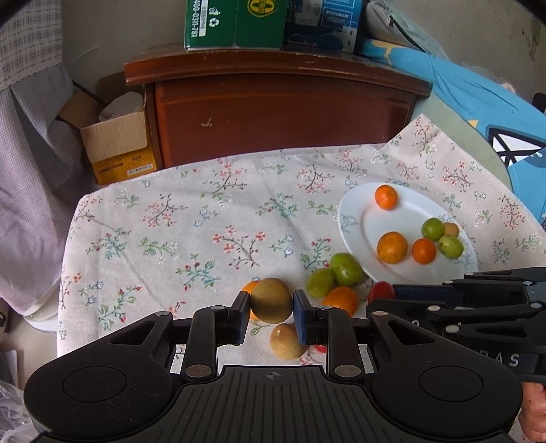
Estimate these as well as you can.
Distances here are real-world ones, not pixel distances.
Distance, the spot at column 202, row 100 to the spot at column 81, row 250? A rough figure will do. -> 228 mm
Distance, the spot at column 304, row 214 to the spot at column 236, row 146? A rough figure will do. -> 142 mm
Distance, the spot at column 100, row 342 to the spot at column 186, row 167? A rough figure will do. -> 302 mm
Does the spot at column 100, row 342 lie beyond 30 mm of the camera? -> yes
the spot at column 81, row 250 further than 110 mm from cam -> yes
